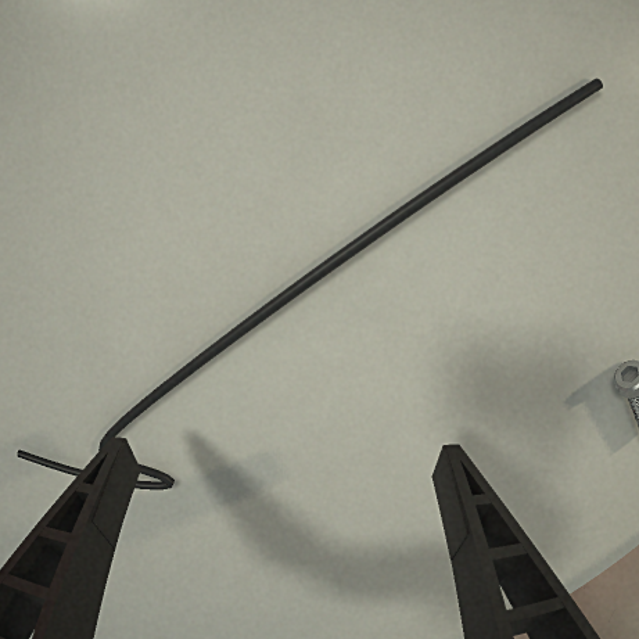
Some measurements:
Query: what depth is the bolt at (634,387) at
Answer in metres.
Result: Close to 0.123 m.
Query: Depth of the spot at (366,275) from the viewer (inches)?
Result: It's about 4.5 in away.
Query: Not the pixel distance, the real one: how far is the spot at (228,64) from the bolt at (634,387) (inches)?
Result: Estimated: 7.1 in.
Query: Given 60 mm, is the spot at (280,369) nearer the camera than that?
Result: no
